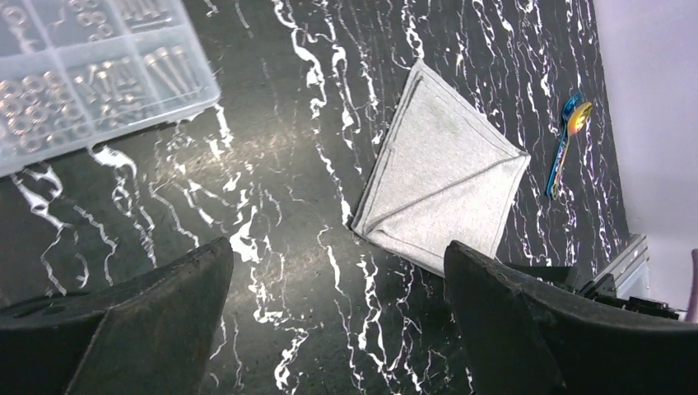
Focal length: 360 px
Should the jaws be shifted right to match up with the soft light-grey woven cloth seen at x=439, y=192?
Answer:
Yes
How far in the gripper's pointing direction does the soft light-grey woven cloth lie beyond the fingertips? In inches, please.
Answer:
Roughly 9.6 inches
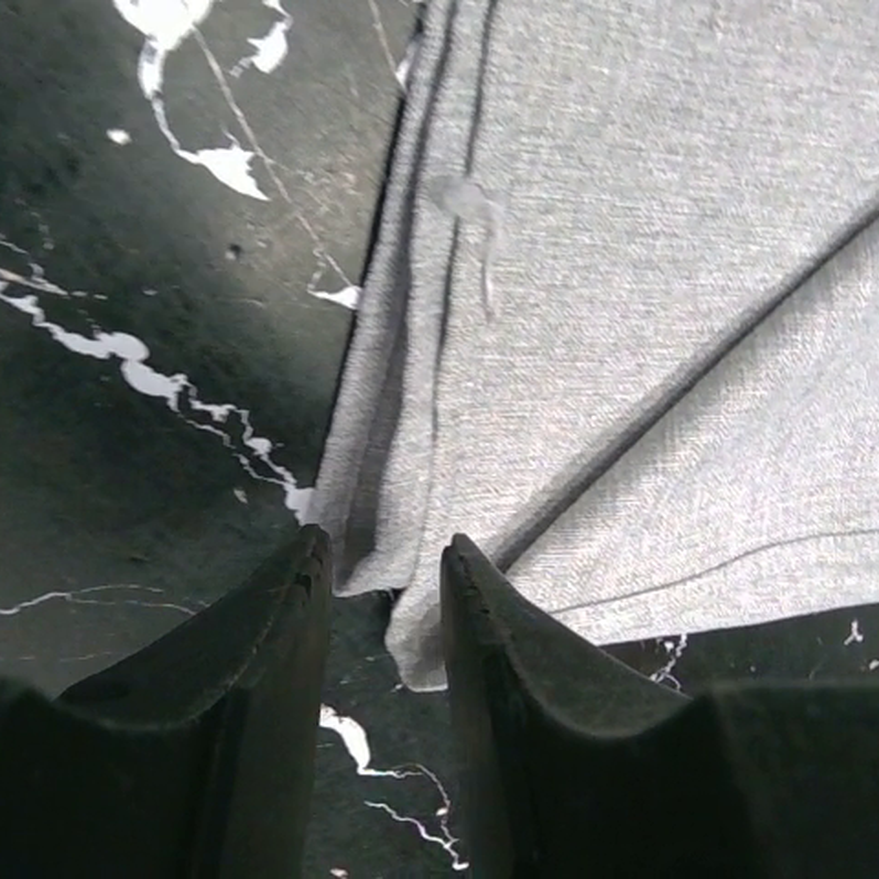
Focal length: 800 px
Should the jaws be shifted right to match up with the grey cloth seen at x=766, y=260?
Answer:
Yes
How far in the gripper's pointing direction does the grey cloth lie beyond the fingertips? In inches, please.
Answer:
Roughly 3.0 inches
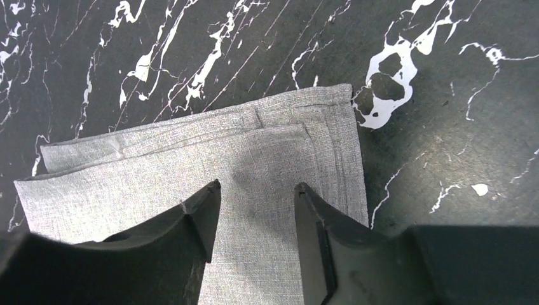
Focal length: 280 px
How far in the gripper's pointing direction does the grey cloth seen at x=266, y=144 lie beyond the fingertips? In inches, please.
Answer:
Roughly 0.9 inches
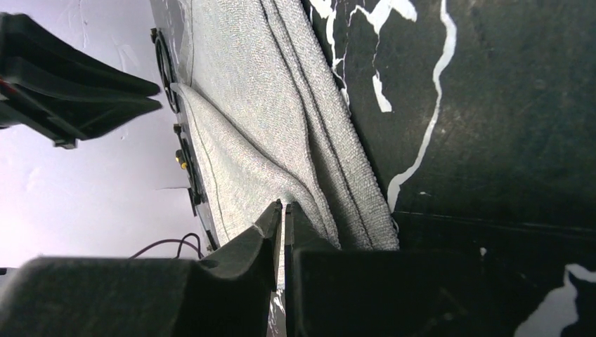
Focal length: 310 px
How far in the gripper's pointing direction does the soft light-grey woven cloth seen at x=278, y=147 lie beyond the fingertips? In inches, please.
Answer:
Roughly 0.9 inches
